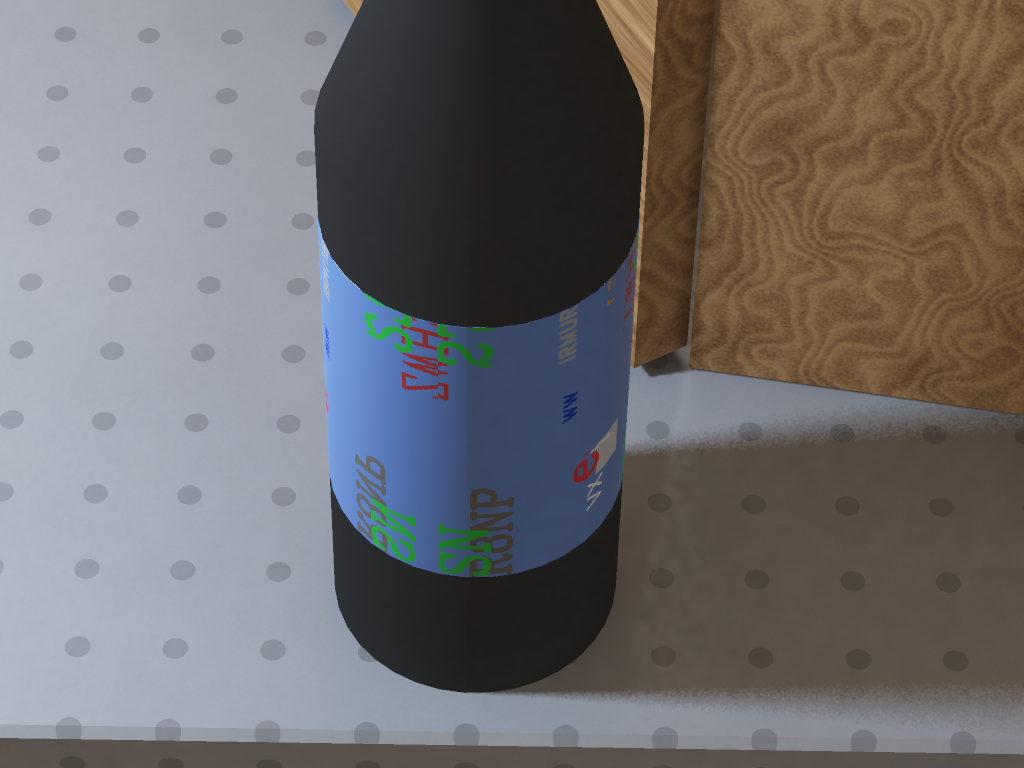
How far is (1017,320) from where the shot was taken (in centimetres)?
71.1

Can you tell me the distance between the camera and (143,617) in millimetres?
696

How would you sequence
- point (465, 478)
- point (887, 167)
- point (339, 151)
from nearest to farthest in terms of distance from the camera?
point (339, 151), point (465, 478), point (887, 167)

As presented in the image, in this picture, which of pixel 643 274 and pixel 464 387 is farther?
pixel 643 274

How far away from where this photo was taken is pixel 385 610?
673 mm

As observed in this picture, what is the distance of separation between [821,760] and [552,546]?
0.08m

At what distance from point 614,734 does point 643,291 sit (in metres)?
0.10

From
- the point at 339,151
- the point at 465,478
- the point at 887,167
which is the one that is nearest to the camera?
the point at 339,151

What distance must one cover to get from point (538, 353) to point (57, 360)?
0.568ft

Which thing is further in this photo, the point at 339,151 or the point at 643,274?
the point at 643,274

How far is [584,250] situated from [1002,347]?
6.26 inches

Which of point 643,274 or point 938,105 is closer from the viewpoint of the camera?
point 938,105

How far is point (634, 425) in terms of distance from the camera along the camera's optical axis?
73.2 centimetres

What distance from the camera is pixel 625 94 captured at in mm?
589

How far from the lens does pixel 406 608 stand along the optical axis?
2.192ft

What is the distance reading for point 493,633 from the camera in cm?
66.9

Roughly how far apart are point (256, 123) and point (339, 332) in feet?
0.59

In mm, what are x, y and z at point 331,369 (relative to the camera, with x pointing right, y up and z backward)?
(-35, 3, -635)

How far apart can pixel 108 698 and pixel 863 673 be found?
15.7 cm

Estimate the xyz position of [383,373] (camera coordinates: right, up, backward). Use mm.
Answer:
(-24, 2, -615)

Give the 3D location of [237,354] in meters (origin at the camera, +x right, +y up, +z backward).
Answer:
(-0.062, 0.007, -0.743)

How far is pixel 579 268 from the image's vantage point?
1.948 ft

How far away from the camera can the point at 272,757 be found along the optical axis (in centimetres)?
68.3
